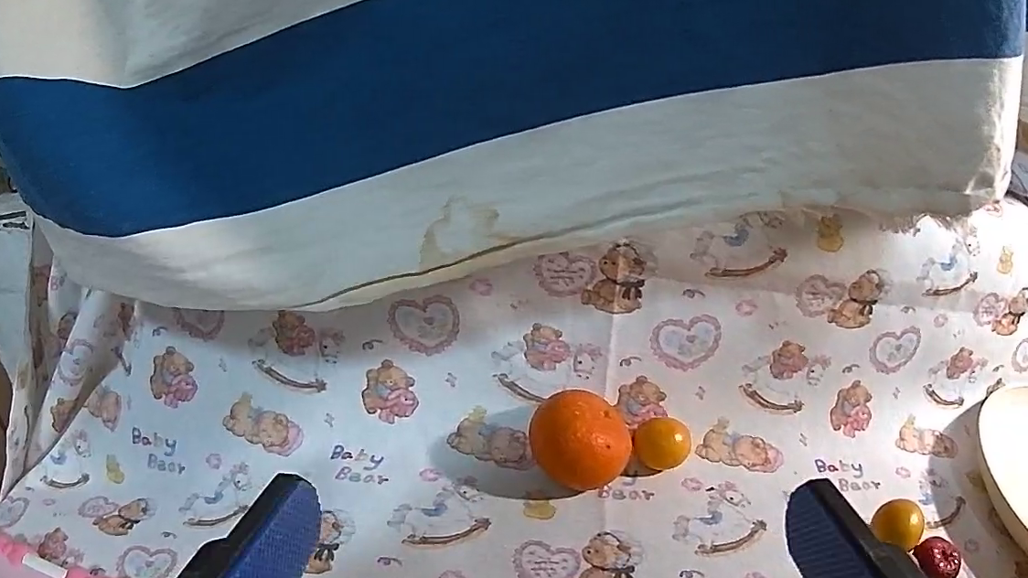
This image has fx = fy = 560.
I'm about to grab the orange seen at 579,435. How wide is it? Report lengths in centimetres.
4.6
